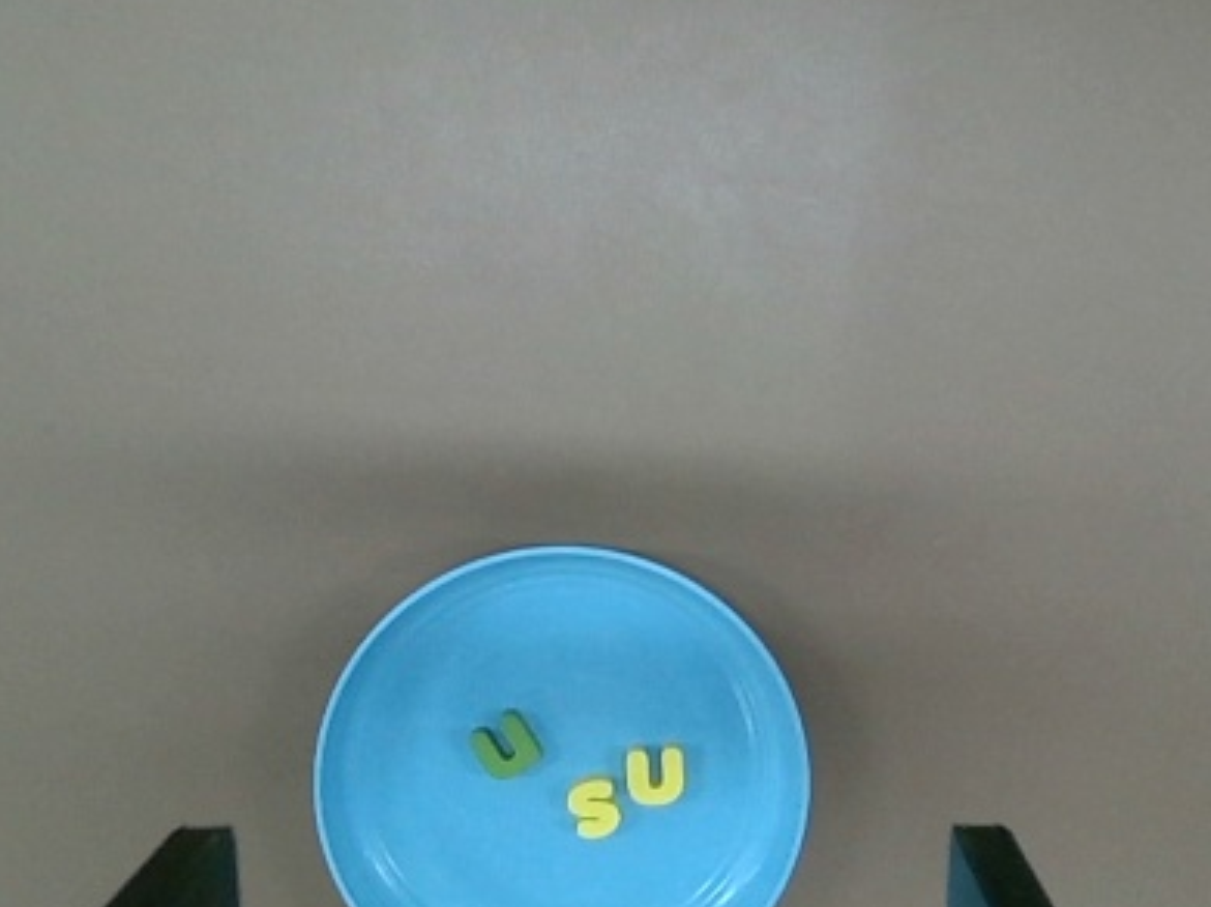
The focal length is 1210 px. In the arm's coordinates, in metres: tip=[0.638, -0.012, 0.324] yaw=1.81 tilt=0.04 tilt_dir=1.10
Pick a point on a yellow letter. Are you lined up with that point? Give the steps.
Yellow letter: pixel (653, 793)
Spot straight below the gripper: (623, 455)
Error right in the picture ≈ 0.009 m
Error up in the picture ≈ -0.141 m
Picture right, in the arm's axes = (cos(yaw), sin(yaw)) = (cos(1.81), sin(1.81)) = (-0.237, 0.972)
Picture up, in the arm's axes = (-sin(yaw), cos(yaw)) = (-0.972, -0.237)
Move = error right * picture right + error up * picture up = 0.009 * (-0.237, 0.972) + (-0.141) * (-0.972, -0.237) = (0.135, 0.042) m
Target = tip + move = (0.638, -0.012) + (0.135, 0.042) = (0.773, 0.030) m
Distance to move = sqrt(0.135^2 + 0.042^2) = 0.141 m
Lined up (within 0.02 m)? 0.141 >= 0.02, so no
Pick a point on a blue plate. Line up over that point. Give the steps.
Blue plate: pixel (461, 855)
Spot straight below the gripper: (623, 455)
Error right in the picture ≈ -0.073 m
Error up in the picture ≈ -0.167 m
Picture right, in the arm's axes = (cos(yaw), sin(yaw)) = (cos(1.81), sin(1.81)) = (-0.237, 0.972)
Picture up, in the arm's axes = (-sin(yaw), cos(yaw)) = (-0.972, -0.237)
Move = error right * picture right + error up * picture up = -0.073 * (-0.237, 0.972) + (-0.167) * (-0.972, -0.237) = (0.180, -0.031) m
Target = tip + move = (0.638, -0.012) + (0.180, -0.031) = (0.818, -0.043) m
Distance to move = sqrt(0.180^2 + (-0.031)^2) = 0.183 m
Lined up already (within 0.02 m)? 0.183 >= 0.02, so no
